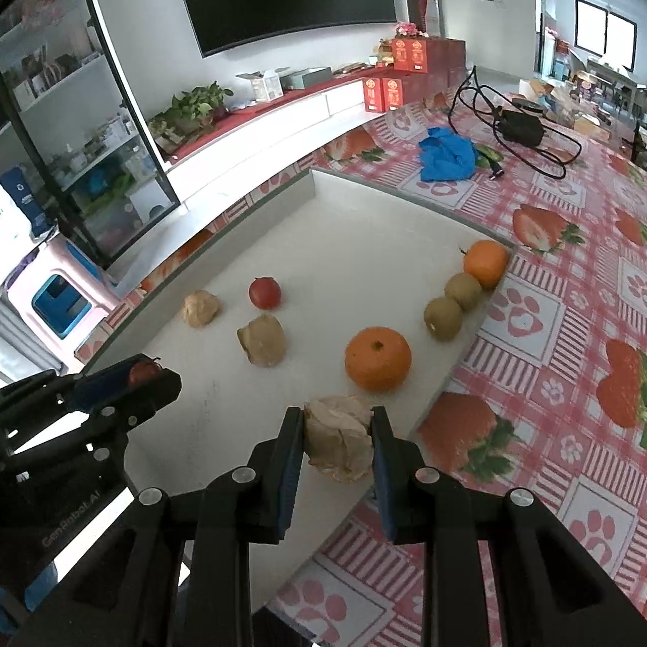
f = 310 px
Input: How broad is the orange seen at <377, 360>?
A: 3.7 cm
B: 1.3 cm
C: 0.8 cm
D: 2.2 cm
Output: A: 3.7 cm
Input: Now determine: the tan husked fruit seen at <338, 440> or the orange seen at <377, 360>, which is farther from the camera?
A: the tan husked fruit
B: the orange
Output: B: the orange
